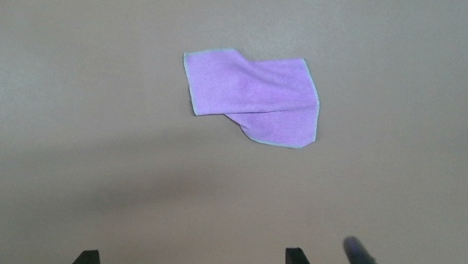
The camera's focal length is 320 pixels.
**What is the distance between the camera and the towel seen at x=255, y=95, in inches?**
23.4 inches

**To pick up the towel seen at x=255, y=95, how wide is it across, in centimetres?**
13.6 centimetres

